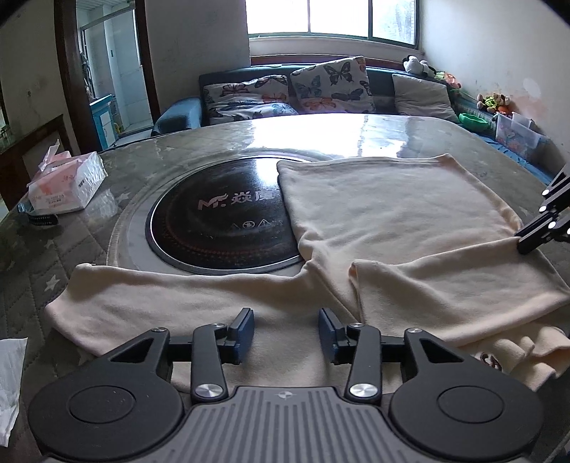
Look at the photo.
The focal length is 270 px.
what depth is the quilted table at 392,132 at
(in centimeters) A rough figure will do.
Roughly 48 cm.
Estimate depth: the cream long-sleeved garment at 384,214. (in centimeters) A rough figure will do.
Roughly 26 cm.
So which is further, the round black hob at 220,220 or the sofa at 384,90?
The sofa.
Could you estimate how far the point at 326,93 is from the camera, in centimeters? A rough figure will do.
Roughly 174 cm.
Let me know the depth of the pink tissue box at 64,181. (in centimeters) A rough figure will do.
Roughly 28 cm.
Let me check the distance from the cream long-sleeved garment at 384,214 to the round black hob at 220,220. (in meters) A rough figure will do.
Roughly 0.17 m.
